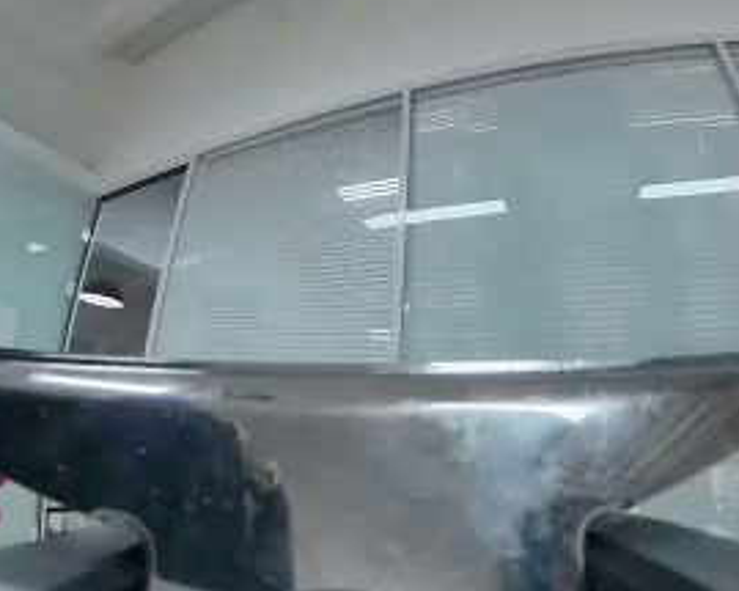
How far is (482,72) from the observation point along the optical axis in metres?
1.370

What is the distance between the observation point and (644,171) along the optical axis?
106.2 cm

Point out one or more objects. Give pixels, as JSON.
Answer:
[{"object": "shiny blade", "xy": [391, 405]}]

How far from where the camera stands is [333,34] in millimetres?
1824

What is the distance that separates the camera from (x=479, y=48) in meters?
1.443

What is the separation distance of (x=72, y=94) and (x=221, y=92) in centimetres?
126.7

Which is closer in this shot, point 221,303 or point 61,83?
point 221,303

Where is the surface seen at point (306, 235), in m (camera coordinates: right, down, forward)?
(-0.230, -0.221, 1.490)

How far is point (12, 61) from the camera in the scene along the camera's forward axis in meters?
1.942

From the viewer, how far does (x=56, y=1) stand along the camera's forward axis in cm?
203.6

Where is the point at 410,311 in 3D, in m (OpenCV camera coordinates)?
(0.123, 0.049, 1.225)

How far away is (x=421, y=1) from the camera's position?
1658 mm

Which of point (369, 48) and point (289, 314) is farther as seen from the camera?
point (369, 48)

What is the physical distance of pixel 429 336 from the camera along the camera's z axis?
1.177 meters

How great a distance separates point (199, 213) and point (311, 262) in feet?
2.398

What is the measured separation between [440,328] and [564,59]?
1.032m

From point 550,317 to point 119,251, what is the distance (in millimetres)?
2181

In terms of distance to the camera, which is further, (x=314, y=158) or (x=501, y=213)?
(x=314, y=158)
